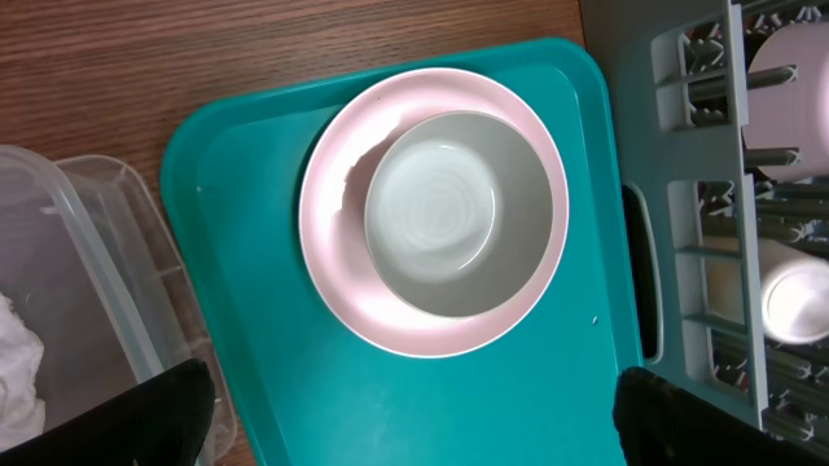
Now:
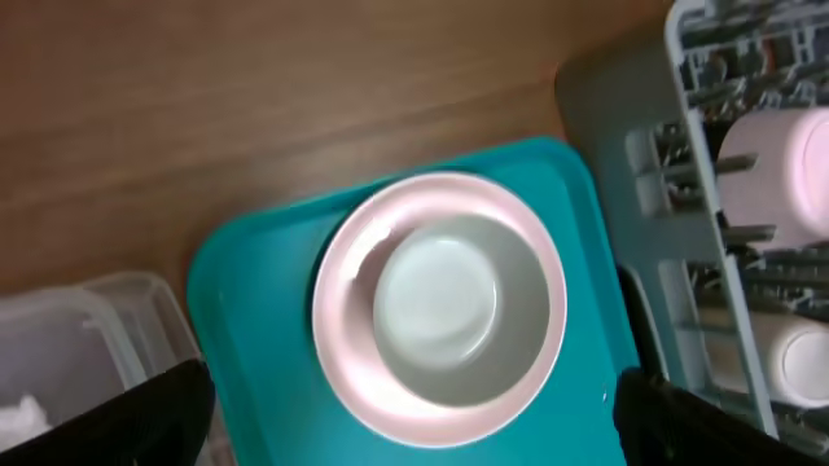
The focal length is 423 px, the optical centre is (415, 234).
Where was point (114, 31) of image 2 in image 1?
out of view
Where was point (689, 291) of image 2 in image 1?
[697, 214]
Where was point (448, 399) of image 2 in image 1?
[445, 311]
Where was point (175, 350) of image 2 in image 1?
[150, 245]
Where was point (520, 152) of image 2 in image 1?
[532, 52]
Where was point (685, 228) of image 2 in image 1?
[705, 144]
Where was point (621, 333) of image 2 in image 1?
[618, 256]
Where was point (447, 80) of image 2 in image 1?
out of view
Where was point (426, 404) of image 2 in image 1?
[422, 315]
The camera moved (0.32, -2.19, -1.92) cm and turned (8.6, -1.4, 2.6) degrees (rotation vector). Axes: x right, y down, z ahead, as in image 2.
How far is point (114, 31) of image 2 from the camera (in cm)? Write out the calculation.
In image 1: out of view, so can't triangulate
Depth by eye ~ 26.0 cm
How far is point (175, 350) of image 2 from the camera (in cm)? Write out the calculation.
In image 1: (150, 245)
Lens distortion: small
Without the rotation = (150, 245) rotated by (-8.6, 1.4, -2.6) degrees = (162, 321)
Shift in y = 321 - 350 = -29 px
Pixels from centre = 321 - 234 = 87 px
Depth = (focal length * move down - pixels from centre * move ahead) / shift = (423 * (-2.19) - 87 * (-1.92)) / (-29) = (-926.37 - (-167.04)) / (-29) = -759.33 / (-29) = 26.2 cm
